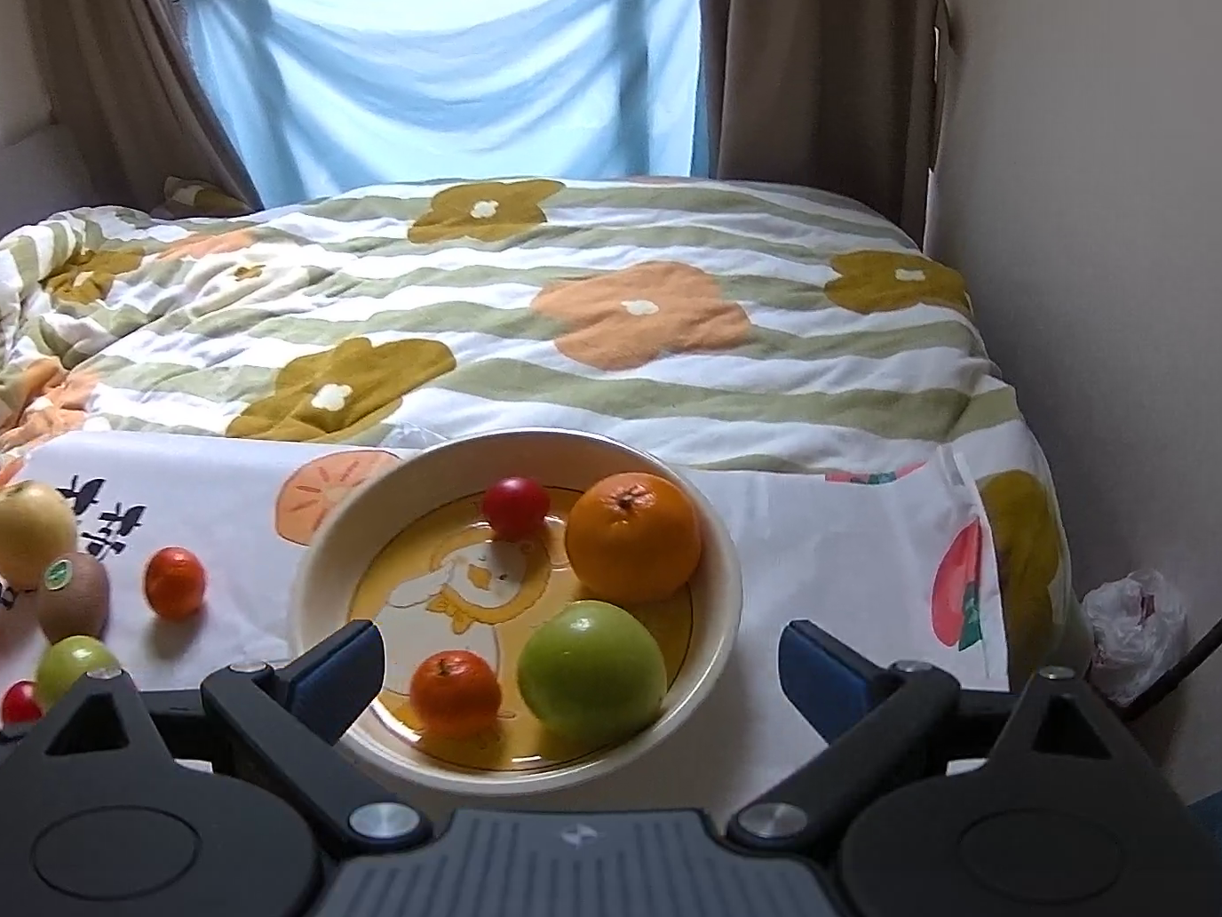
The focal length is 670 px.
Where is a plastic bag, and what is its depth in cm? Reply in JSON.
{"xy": [1137, 628], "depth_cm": 52.1}
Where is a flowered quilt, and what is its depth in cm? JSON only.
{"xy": [568, 326], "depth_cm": 84.0}
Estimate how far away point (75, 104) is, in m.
1.215
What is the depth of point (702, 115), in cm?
131.6
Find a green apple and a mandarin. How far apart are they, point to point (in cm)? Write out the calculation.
Green apple: pixel (591, 670), depth ≈ 23.0 cm
Mandarin: pixel (455, 692), depth ≈ 24.5 cm
Difference across the image ≈ 5.4 cm
Depth difference = 24.5 - 23.0 = 1.5 cm
Distance = √(difference across the image² + depth difference²) = √(5.4² + 1.5²) = 5.6 cm
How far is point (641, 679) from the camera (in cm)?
23.1
